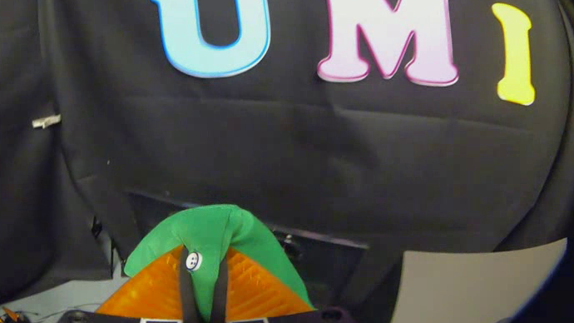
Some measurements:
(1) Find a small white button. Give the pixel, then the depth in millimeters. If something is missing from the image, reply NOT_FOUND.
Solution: <194, 262>, 115 millimetres
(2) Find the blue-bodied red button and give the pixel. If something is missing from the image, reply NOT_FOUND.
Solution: NOT_FOUND
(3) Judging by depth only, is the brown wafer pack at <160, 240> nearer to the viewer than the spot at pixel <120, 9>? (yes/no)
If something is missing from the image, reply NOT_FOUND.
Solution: NOT_FOUND
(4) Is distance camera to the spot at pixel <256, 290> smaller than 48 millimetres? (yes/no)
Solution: No.
